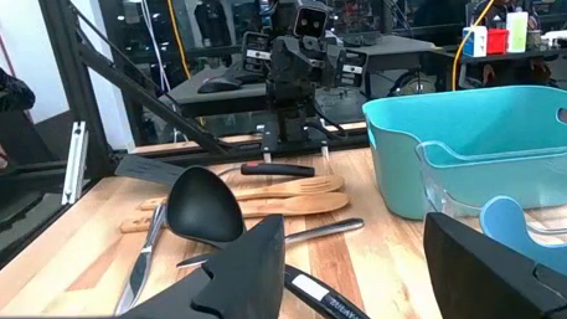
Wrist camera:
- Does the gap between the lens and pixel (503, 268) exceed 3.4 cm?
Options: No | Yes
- Yes
